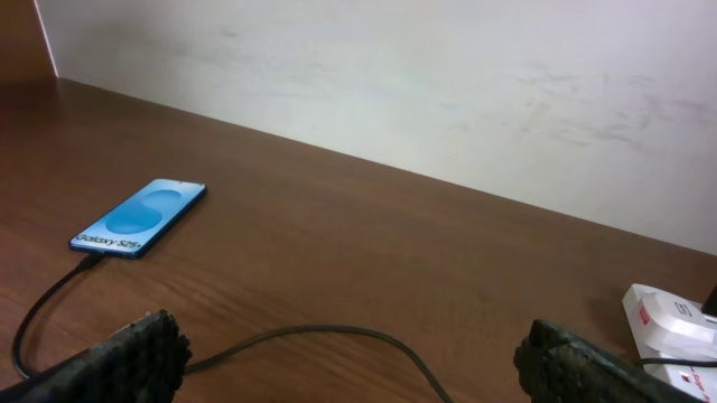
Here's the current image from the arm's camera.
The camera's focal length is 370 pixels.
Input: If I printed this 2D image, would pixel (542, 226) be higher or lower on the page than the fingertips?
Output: higher
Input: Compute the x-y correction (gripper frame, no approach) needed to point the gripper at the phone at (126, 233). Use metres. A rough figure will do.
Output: left: 0.25 m / down: 0.12 m
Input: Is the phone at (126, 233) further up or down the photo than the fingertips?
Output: up
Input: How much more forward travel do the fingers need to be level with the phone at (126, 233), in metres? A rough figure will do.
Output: 0.26 m
